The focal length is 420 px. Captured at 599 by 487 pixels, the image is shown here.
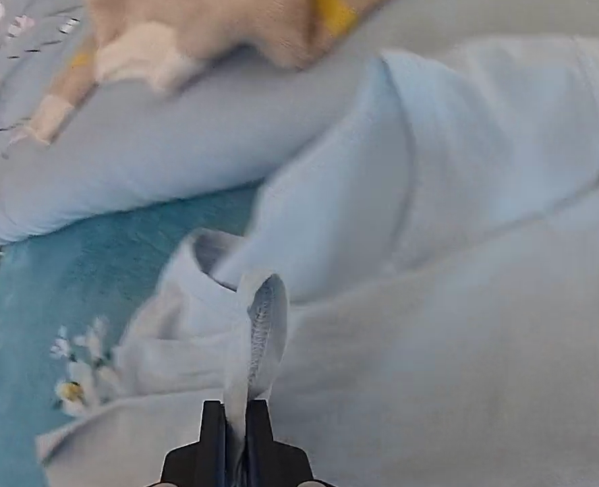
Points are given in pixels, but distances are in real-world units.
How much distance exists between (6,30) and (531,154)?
0.814m

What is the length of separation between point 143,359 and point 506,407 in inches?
7.40

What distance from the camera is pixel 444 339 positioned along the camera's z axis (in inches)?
6.41

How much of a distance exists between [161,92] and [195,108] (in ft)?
0.124

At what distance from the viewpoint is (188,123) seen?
0.244 meters

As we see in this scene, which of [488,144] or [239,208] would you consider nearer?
[488,144]

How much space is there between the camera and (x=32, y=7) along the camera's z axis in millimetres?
508

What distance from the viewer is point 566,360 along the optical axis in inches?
5.20

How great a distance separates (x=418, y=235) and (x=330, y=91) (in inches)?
3.25

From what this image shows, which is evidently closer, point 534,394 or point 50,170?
point 534,394

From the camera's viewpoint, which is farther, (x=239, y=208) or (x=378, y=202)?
(x=239, y=208)

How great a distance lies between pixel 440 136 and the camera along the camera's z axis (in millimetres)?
164

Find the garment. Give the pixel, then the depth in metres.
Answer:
[500,315], 0.156 metres

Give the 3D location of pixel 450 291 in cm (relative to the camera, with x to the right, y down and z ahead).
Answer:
(6.6, 1.9, 17.2)

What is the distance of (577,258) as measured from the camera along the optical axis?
0.475ft

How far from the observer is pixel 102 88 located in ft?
1.116

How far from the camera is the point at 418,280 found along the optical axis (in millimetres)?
180

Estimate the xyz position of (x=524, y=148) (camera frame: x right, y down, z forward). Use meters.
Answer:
(0.095, -0.042, 0.152)
